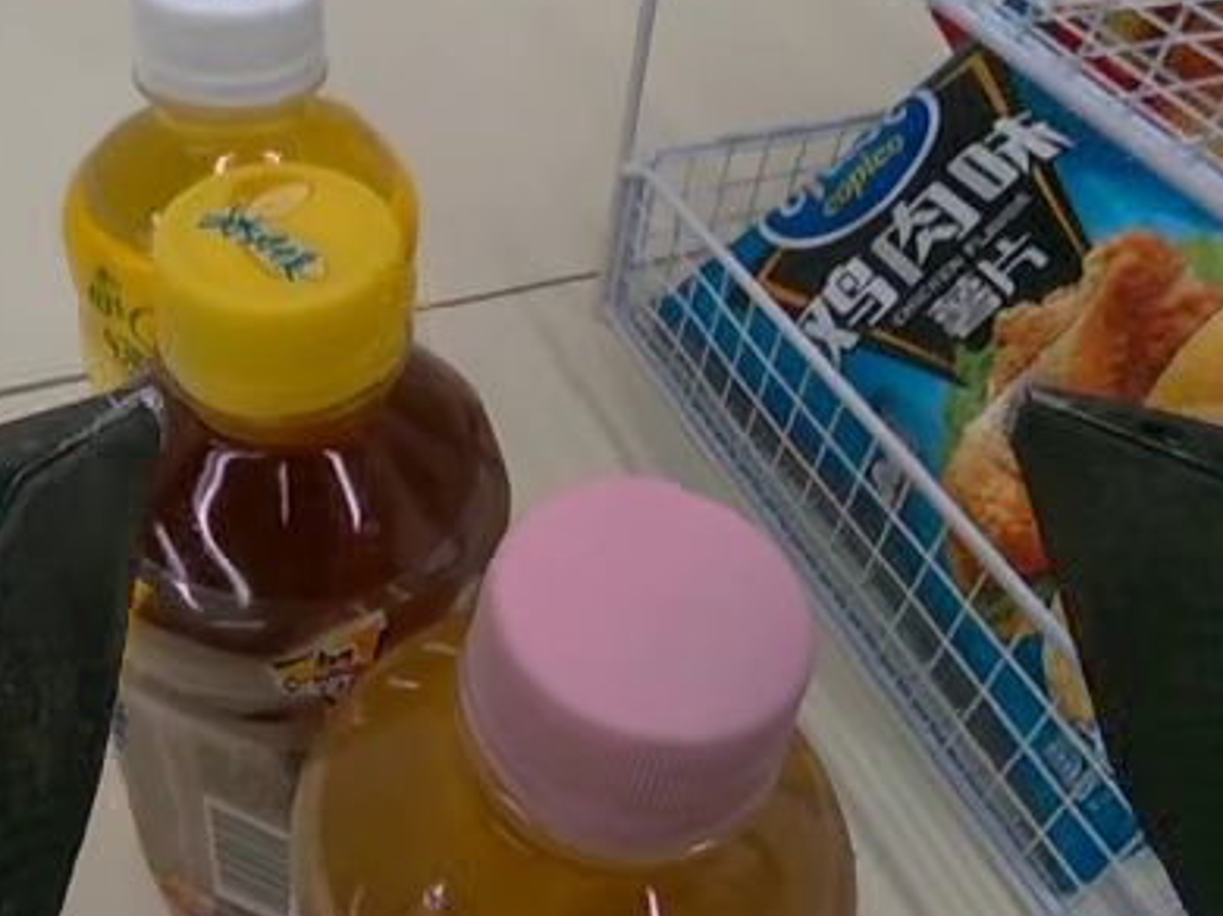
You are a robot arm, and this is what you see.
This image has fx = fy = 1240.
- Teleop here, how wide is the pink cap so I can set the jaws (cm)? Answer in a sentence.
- The width across the pink cap works out to 2.7 centimetres.
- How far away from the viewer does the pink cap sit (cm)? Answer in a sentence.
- The pink cap is at a depth of 9.8 centimetres.
